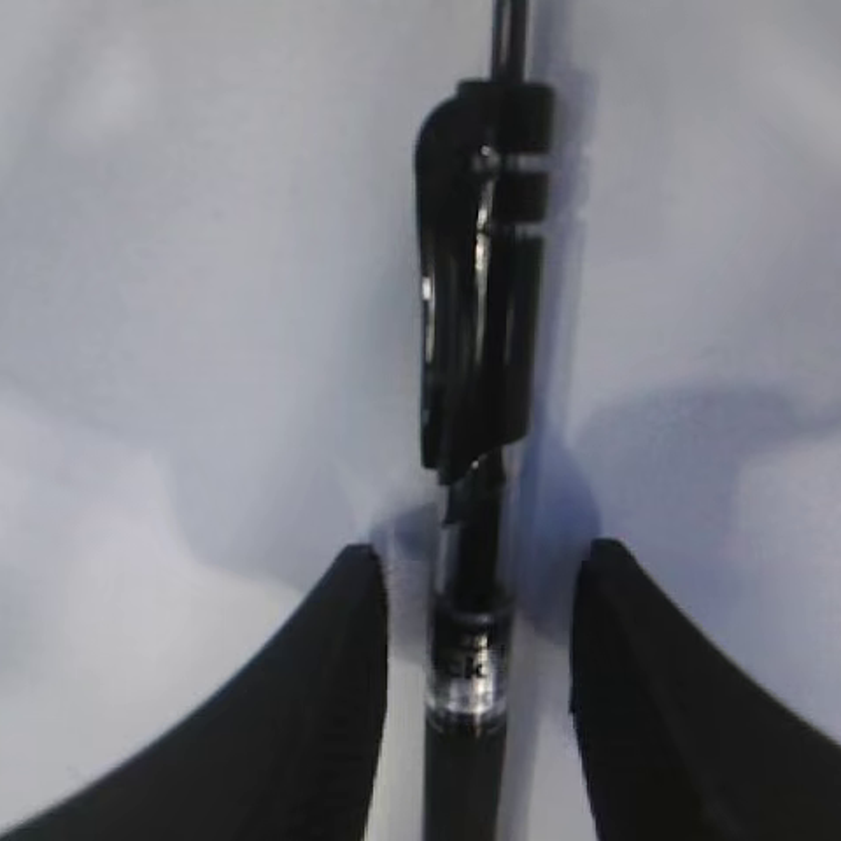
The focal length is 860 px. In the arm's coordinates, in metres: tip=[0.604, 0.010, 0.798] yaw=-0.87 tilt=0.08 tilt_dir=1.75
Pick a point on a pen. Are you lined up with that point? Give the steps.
Pen: pixel (475, 403)
Where the gripper would land: (473, 567)
Error right in the image ≈ 0.000 m
Error up in the image ≈ 0.026 m
Image right, in the arm's axes = (cos(yaw), sin(yaw)) = (cos(-0.87), sin(-0.87)) = (0.645, -0.764)
Image up, in the arm's axes = (-sin(yaw), cos(yaw)) = (0.764, 0.645)
Move = error right · image right + error up · image up = 0.000 · (0.645, -0.764) + 0.026 · (0.764, 0.645) = (0.020, 0.017) m
Goal = tip + move = (0.604, 0.010) + (0.020, 0.017) = (0.624, 0.027) m
Length of the move = √(0.020² + 0.017²) = 0.026 m
Lined up (within 0.02 m)? 0.026 ≥ 0.02, so no
